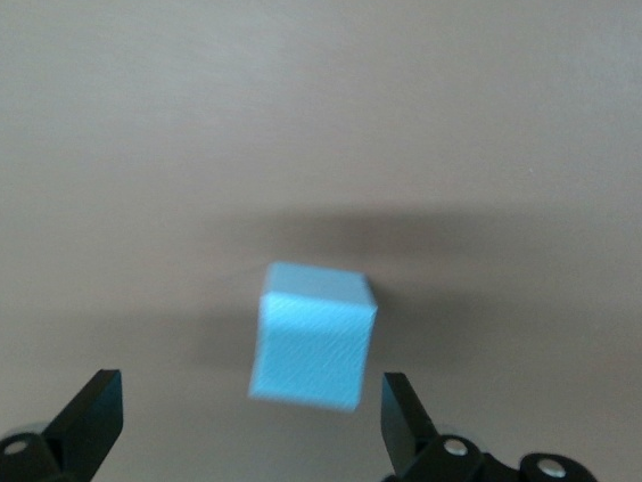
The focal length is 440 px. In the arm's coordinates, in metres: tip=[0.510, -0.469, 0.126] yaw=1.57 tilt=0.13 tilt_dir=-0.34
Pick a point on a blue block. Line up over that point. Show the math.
Blue block: pixel (312, 334)
Going straight down, the gripper lands at: (267, 303)
Gap right in the image ≈ 0.024 m
Gap up in the image ≈ -0.015 m
Image right, in the arm's axes = (cos(yaw), sin(yaw)) = (cos(1.57), sin(1.57)) = (0.001, 1.000)
Image up, in the arm's axes = (-sin(yaw), cos(yaw)) = (-1.000, 0.001)
Move = gap right · image right + gap up · image up = 0.024 · (0.001, 1.000) + (-0.015) · (-1.000, 0.001) = (0.015, 0.024) m
Goal = tip + move = (0.510, -0.469) + (0.015, 0.024) = (0.525, -0.445) m
Distance to move = √(0.015² + 0.024²) = 0.028 m
Already lined up (within 0.02 m)? 0.028 ≥ 0.02, so no
